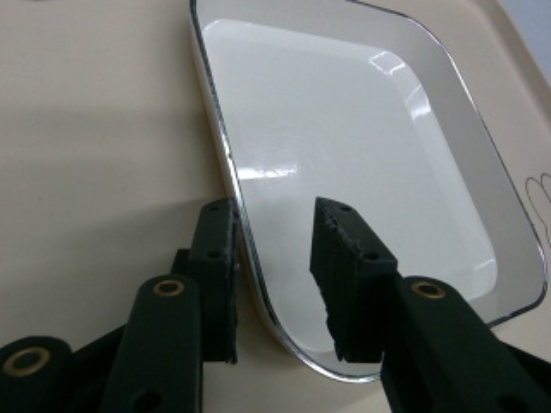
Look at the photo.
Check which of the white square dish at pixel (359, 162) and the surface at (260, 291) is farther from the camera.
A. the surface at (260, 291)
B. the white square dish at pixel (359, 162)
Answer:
B
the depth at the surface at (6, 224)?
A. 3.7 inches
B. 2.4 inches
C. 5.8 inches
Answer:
A
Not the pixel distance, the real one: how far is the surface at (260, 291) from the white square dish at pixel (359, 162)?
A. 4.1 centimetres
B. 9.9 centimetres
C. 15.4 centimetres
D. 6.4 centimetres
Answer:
B
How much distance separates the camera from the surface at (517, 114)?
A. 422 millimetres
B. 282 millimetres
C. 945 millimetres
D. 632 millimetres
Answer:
B
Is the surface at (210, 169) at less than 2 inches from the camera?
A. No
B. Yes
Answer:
A
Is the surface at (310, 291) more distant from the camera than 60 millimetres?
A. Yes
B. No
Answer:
A
